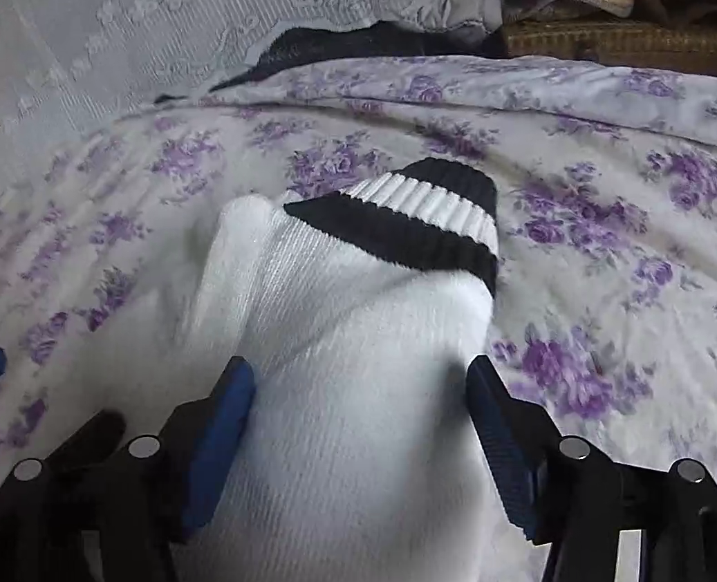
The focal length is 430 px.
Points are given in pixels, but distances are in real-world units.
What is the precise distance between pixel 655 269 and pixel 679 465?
0.412 feet

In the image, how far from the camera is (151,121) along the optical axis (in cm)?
41.6

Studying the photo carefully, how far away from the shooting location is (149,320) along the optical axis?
0.175 metres

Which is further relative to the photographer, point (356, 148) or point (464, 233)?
point (356, 148)

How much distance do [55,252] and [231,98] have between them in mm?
233

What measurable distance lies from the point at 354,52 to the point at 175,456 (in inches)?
19.34

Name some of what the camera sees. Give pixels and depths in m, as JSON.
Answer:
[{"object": "sock", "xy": [359, 442], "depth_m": 0.104}, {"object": "cuff", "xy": [407, 215], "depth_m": 0.170}]

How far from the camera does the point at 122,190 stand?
1.074ft

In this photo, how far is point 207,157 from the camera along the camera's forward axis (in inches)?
13.15

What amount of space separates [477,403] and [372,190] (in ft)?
0.353

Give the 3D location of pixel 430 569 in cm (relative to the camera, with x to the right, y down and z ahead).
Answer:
(1.8, 7.1, 8.9)

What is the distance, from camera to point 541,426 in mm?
85

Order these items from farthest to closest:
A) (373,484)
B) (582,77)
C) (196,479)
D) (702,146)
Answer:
(582,77), (702,146), (373,484), (196,479)

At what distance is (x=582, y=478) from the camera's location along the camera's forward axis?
0.220 ft

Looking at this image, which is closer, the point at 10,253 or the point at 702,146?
the point at 702,146

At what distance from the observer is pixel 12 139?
1.830ft

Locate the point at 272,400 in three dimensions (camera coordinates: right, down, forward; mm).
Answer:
(-24, 30, 113)

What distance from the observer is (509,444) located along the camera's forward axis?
0.084 metres
